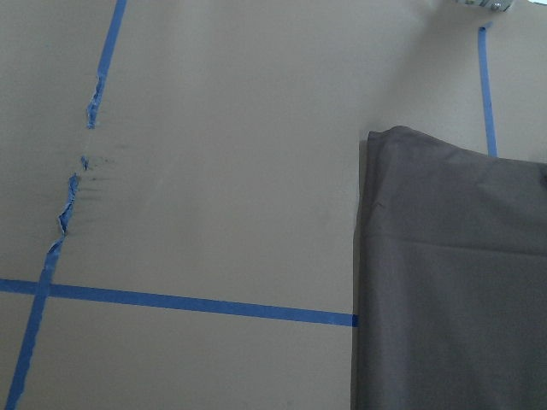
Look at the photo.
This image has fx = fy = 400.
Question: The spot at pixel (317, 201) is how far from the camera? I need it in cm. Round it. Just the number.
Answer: 37

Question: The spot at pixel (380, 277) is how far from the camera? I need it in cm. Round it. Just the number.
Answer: 35

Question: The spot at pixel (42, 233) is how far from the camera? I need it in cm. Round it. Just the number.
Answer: 33

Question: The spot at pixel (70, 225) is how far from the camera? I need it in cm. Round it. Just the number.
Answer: 33

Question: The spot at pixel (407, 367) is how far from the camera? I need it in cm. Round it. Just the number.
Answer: 33

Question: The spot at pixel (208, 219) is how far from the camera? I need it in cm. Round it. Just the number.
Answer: 35

